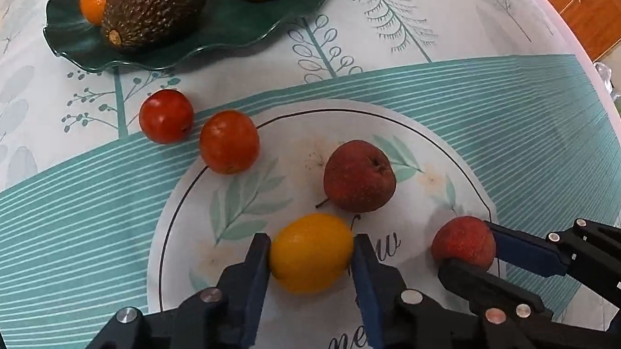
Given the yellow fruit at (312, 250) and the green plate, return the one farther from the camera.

The green plate

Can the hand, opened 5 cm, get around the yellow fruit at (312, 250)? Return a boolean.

True

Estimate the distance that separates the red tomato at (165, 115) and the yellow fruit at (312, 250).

Approximately 8.9 cm

